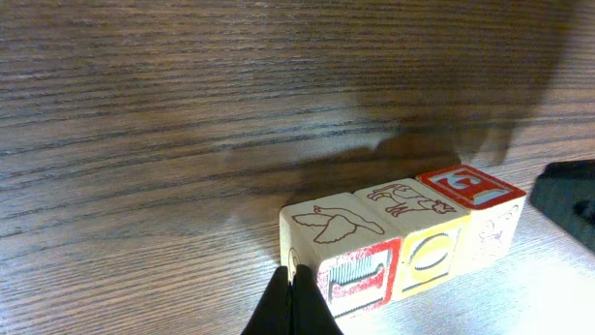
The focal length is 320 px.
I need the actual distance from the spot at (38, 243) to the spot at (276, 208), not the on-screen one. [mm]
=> ~70 mm
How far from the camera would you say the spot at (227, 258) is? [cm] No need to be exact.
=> ~11 cm
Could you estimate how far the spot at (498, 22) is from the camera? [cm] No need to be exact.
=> ~12 cm
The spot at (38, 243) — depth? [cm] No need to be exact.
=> ~8 cm
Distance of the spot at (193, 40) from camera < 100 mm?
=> yes
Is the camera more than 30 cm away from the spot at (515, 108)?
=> no
